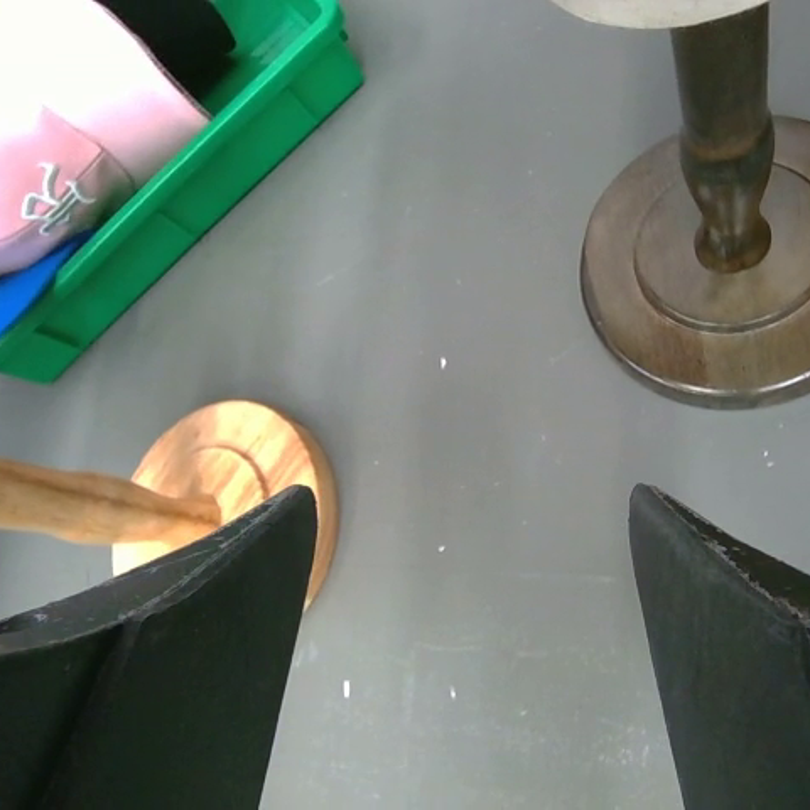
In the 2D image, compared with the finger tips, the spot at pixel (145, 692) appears lower.
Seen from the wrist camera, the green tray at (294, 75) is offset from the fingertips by 12.2cm to the left.
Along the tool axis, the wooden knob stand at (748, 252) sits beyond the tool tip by 16.9cm.
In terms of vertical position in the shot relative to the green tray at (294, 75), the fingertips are further down.
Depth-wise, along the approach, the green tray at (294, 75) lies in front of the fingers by 36.7cm.
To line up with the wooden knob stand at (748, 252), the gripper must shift right.
